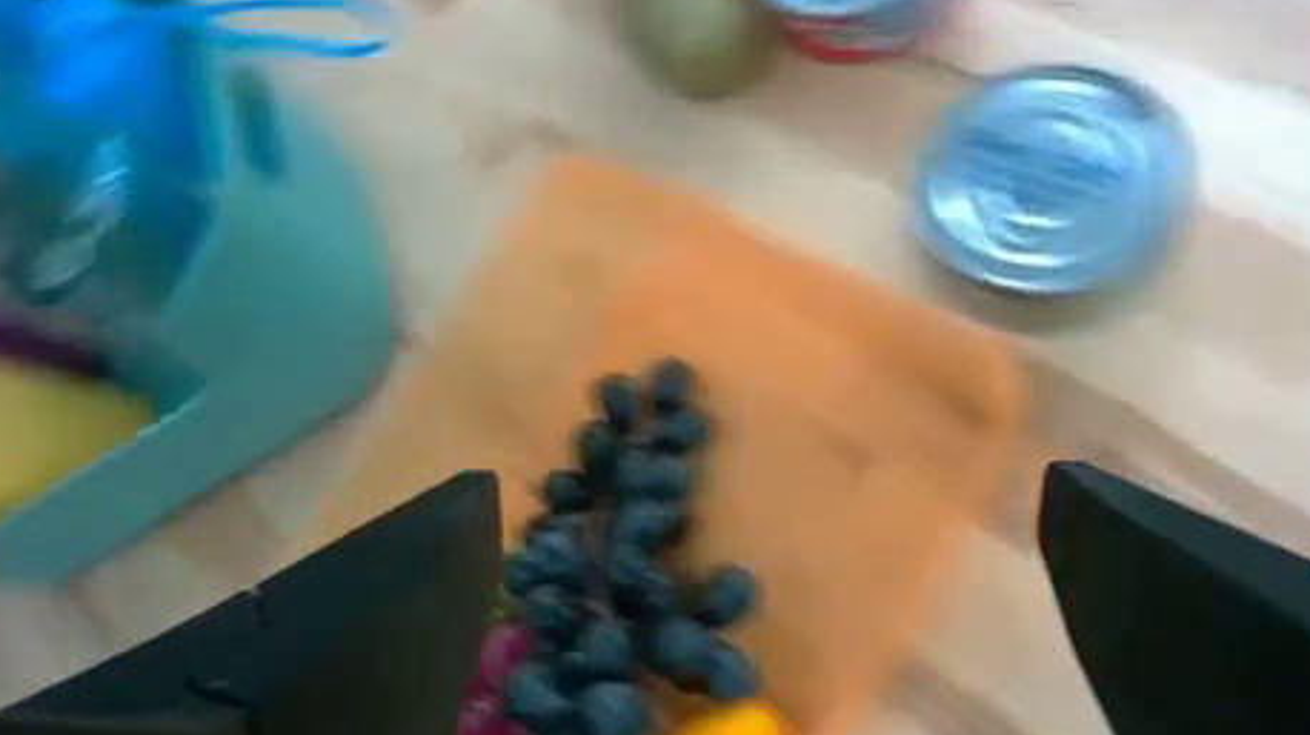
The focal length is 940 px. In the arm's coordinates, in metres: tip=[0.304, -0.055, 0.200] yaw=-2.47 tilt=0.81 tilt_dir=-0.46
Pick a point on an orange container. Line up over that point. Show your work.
Orange container: pixel (796, 424)
Where the gripper would land: (1016, 635)
Gap right in the image ≈ -0.068 m
Gap up in the image ≈ 0.076 m
Image right, in the arm's axes = (cos(yaw), sin(yaw)) = (cos(-2.47), sin(-2.47)) = (-0.783, -0.622)
Image up, in the arm's axes = (-sin(yaw), cos(yaw)) = (0.622, -0.783)
Move = gap right × image right + gap up × image up = -0.068 × (-0.783, -0.622) + 0.076 × (0.622, -0.783) = (0.101, -0.017) m
Target = tip + move = (0.304, -0.055) + (0.101, -0.017) = (0.405, -0.072) m
Length of the move = √(0.101² + (-0.017)²) = 0.102 m
Lined up before moving (within 0.02 m)? 0.102 ≥ 0.02, so no
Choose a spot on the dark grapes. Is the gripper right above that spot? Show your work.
Dark grapes: pixel (610, 610)
Where the gripper would land: (1016, 635)
Gap right in the image ≈ -0.119 m
Gap up in the image ≈ 0.008 m
Image right, in the arm's axes = (cos(yaw), sin(yaw)) = (cos(-2.47), sin(-2.47)) = (-0.783, -0.622)
Image up, in the arm's axes = (-sin(yaw), cos(yaw)) = (0.622, -0.783)
Move = gap right × image right + gap up × image up = -0.119 × (-0.783, -0.622) + 0.008 × (0.622, -0.783) = (0.098, 0.068) m
Target = tip + move = (0.304, -0.055) + (0.098, 0.068) = (0.402, 0.013) m
Length of the move = √(0.098² + 0.068²) = 0.119 m
Lined up (within 0.02 m)? 0.119 ≥ 0.02, so no
